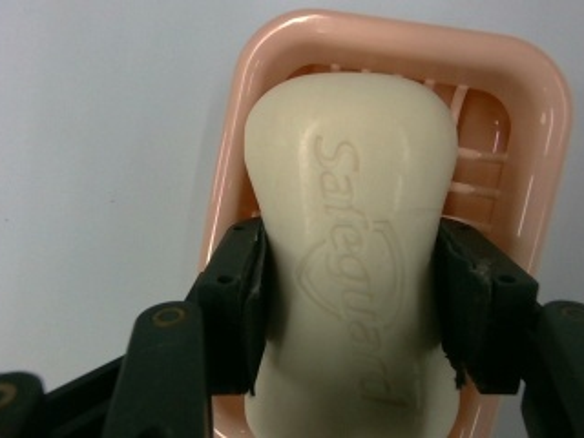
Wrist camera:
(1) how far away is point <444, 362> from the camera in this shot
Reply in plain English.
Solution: Along the camera's viewing axis, point <444, 362> is 3.4 inches out.
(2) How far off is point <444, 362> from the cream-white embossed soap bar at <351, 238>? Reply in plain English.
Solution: The cream-white embossed soap bar at <351, 238> and point <444, 362> are 1.4 inches apart.
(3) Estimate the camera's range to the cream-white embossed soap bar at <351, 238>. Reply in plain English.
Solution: Relative to the camera, the cream-white embossed soap bar at <351, 238> sits at a depth of 3.2 inches.
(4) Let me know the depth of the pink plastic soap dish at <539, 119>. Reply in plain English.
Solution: The range from the camera to the pink plastic soap dish at <539, 119> is 3.6 inches.
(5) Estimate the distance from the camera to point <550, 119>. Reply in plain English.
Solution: The distance from the camera to point <550, 119> comes out to 3.5 inches.
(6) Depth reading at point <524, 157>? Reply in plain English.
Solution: The z-distance from the camera to point <524, 157> is 3.7 inches.
